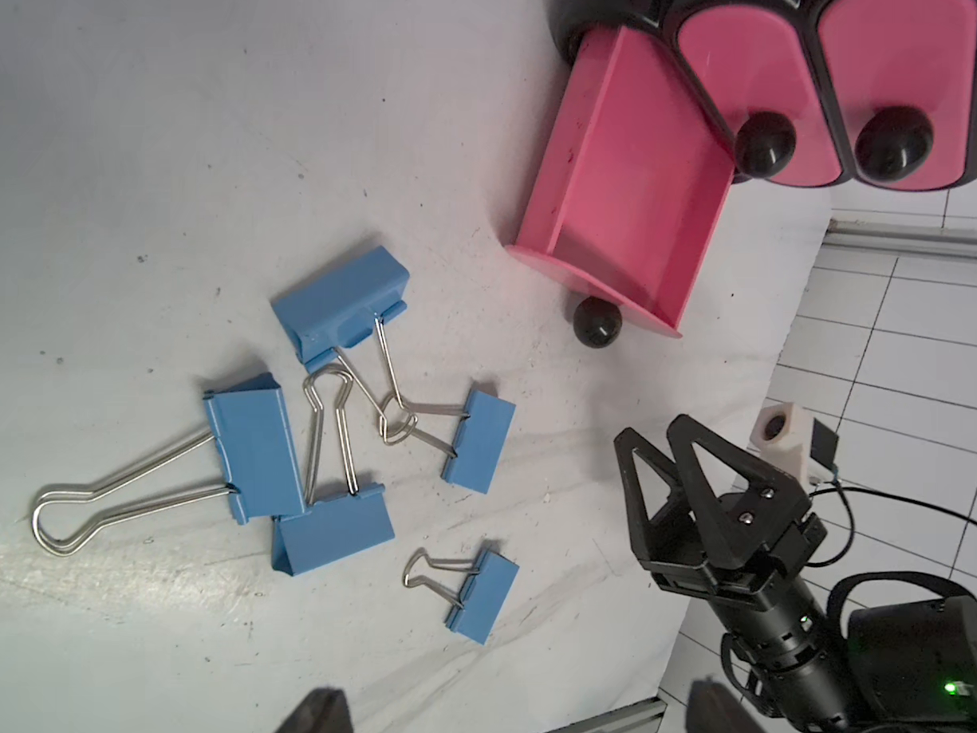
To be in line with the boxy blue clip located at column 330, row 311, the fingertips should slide 2.6 inches to the left.
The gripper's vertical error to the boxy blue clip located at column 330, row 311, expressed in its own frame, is 0.9 inches up.
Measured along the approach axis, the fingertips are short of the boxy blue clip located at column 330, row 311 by 5.5 inches.
